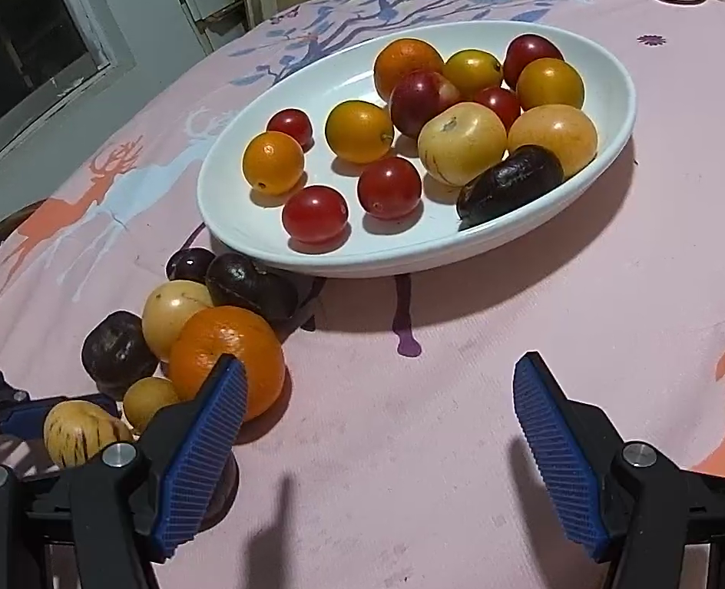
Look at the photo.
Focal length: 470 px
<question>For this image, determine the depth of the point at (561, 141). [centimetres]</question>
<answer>18.7 centimetres</answer>
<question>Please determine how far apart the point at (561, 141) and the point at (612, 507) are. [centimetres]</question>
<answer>16.5 centimetres</answer>
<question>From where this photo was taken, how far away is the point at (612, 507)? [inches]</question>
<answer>2.7 inches</answer>
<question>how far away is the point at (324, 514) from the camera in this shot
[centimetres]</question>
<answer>14.7 centimetres</answer>
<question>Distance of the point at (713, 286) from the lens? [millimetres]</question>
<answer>146 millimetres</answer>
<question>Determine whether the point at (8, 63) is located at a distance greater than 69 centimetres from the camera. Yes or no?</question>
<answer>Yes</answer>
